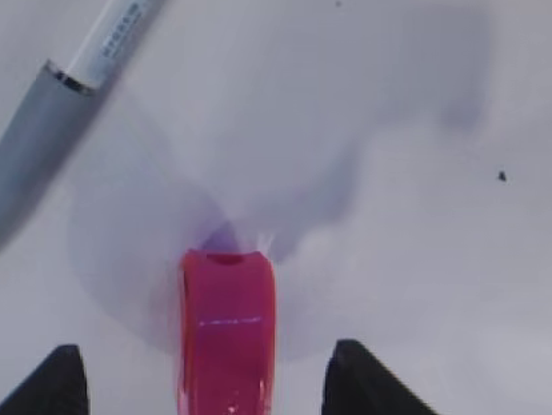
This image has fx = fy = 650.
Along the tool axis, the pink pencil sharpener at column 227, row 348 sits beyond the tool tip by 0.009 meters.
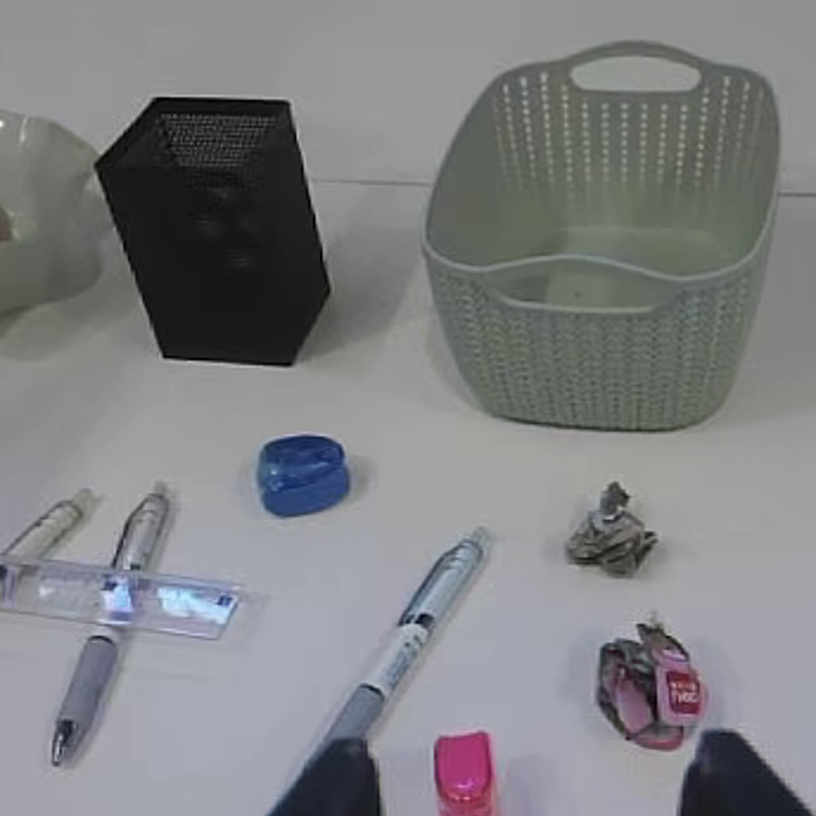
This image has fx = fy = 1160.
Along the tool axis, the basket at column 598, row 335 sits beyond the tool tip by 0.384 meters.
